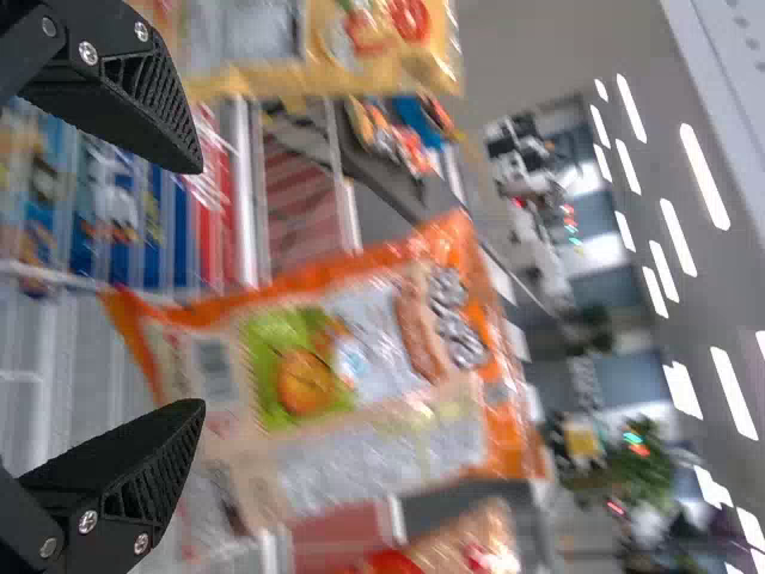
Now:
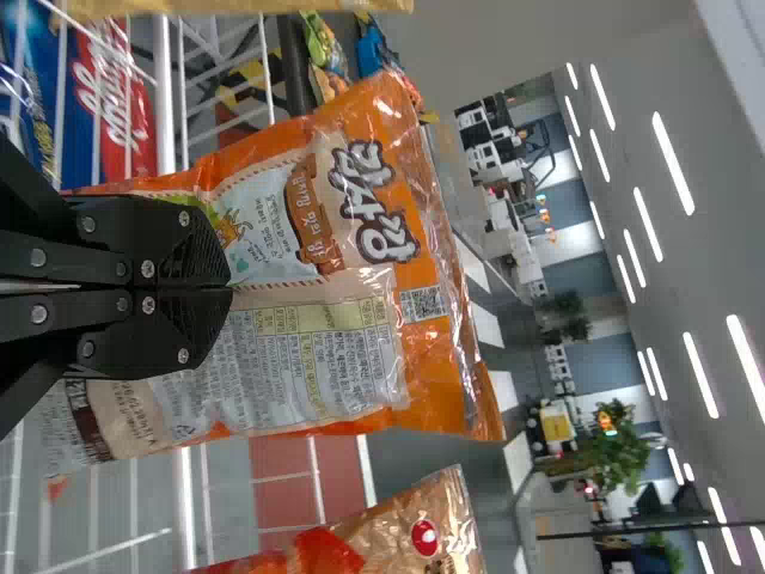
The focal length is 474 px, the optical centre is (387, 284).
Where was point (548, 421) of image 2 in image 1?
[573, 435]
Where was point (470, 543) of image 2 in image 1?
[510, 562]
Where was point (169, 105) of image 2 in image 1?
[249, 173]
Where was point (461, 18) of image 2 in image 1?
[491, 42]
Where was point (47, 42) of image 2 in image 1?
hidden
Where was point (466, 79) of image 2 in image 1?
[495, 99]
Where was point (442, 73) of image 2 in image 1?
[472, 94]
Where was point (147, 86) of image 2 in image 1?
[229, 156]
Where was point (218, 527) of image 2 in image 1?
[295, 540]
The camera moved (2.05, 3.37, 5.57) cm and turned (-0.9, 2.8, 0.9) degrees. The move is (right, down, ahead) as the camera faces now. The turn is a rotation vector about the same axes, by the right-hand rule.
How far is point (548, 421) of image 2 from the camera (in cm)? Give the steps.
Match in image 1: (573, 435)
Lens distortion: small
Corrected for the turn = (573, 435) rotated by (0.9, -2.8, -0.9) degrees = (548, 422)
Shift in y = 422 − 421 = 1 px, too small to triangulate
Depth by eye ≈ 623.7 cm
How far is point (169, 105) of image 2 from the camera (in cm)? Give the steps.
Match in image 1: (249, 173)
Lens distortion: small
Corrected for the turn = (249, 173) rotated by (0.9, -2.8, -0.9) degrees = (221, 166)
Shift in y = 166 − 105 = 61 px
Pixels from centre = 166 − 284 = -118 px
Depth = (focal length × move down − pixels from centre × move ahead) / shift = (474 × 3.37 − (-118) × 5.57) / 61 = (1597.38 − (-657.26)) / 61 = 2254.64 / 61 = 37.0 cm
